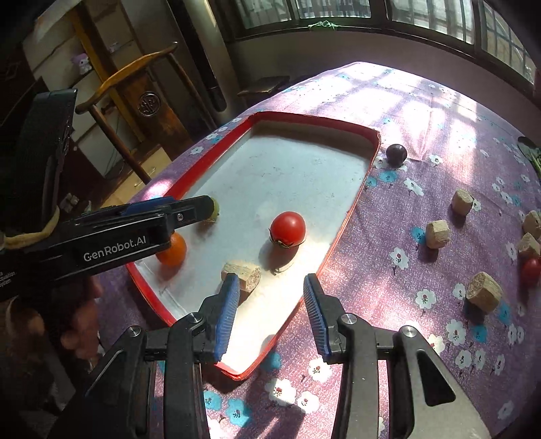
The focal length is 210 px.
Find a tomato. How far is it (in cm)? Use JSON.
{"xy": [288, 227], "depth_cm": 17.3}
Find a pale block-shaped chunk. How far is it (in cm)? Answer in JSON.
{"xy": [436, 233], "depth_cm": 14.0}
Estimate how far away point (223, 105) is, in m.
1.624
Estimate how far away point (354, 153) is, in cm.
24.1
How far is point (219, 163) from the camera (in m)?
0.288
